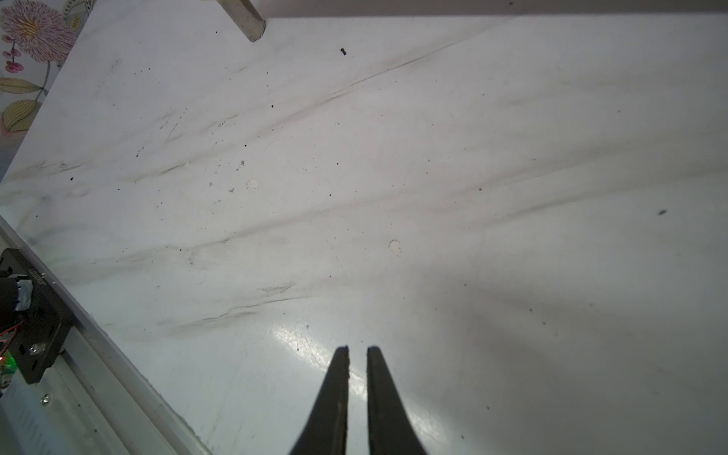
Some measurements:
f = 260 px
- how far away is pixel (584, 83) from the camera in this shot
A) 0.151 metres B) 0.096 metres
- A) 0.151 metres
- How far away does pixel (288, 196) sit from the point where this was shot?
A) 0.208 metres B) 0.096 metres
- A) 0.208 metres
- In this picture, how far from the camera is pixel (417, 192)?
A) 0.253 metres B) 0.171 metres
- B) 0.171 metres
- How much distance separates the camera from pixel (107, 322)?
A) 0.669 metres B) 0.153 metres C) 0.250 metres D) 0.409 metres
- C) 0.250 metres
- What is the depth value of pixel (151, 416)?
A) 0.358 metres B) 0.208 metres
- B) 0.208 metres
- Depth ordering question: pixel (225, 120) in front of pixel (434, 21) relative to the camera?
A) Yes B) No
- B) No
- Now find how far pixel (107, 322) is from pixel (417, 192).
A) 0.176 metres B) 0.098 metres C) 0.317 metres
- C) 0.317 metres
